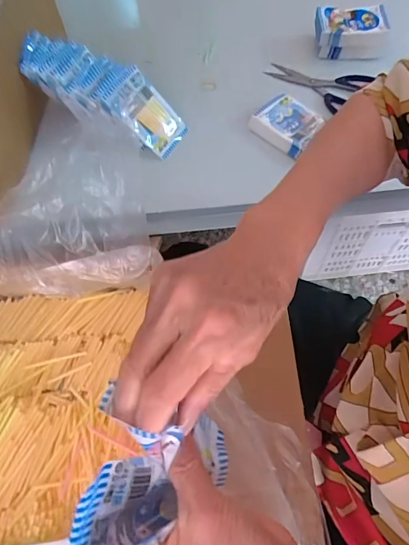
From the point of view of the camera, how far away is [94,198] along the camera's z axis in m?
0.420

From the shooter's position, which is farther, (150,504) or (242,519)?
(150,504)

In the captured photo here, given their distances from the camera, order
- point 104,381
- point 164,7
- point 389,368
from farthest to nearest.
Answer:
point 164,7 > point 104,381 > point 389,368

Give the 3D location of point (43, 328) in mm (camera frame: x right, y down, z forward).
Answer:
(-180, 63, 457)

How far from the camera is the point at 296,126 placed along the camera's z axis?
53.1cm

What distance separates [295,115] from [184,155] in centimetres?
16.9

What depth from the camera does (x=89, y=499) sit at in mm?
193

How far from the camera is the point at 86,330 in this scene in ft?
1.515

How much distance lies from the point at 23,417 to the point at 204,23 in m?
1.406

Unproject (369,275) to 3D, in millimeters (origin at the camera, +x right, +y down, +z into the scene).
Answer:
(530, 9, 1189)

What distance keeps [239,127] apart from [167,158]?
112 millimetres

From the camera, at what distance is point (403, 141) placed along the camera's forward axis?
298 mm

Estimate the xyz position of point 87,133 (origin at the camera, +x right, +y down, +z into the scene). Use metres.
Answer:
(-0.153, -0.185, 0.529)

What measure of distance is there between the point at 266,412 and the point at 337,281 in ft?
3.053

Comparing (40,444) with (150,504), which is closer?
(150,504)

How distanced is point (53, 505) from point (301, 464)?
23.4 cm

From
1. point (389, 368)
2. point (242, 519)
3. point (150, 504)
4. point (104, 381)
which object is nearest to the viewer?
point (242, 519)

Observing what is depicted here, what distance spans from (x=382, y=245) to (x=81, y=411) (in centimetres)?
92.7

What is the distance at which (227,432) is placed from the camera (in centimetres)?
33.7

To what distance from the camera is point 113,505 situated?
0.674ft

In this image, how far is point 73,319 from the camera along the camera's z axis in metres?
0.463

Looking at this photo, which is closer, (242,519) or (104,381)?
(242,519)

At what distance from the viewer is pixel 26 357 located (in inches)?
17.03
